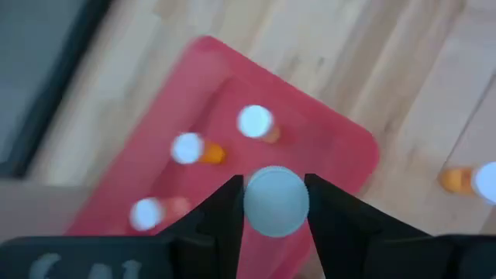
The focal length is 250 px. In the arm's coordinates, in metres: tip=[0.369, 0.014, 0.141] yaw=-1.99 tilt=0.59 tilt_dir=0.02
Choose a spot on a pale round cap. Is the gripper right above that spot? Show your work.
Pale round cap: pixel (276, 199)
Where the gripper would land: (273, 185)
Gap right in the image ≈ 0.004 m
Gap up in the image ≈ -0.006 m
Image right, in the arm's axes = (cos(yaw), sin(yaw)) = (cos(-1.99), sin(-1.99)) = (-0.407, -0.913)
Image up, in the arm's axes = (-sin(yaw), cos(yaw)) = (0.913, -0.407)
Move = gap right × image right + gap up × image up = 0.004 × (-0.407, -0.913) + (-0.006) × (0.913, -0.407) = (-0.007, -0.001) m
New position = tip + move = (0.369, 0.014) + (-0.007, -0.001) = (0.362, 0.013) m
Length of the move = √((-0.007)² + (-0.001)²) = 0.007 m
Lined up (within 0.02 m)? 0.007 < 0.02, so yes
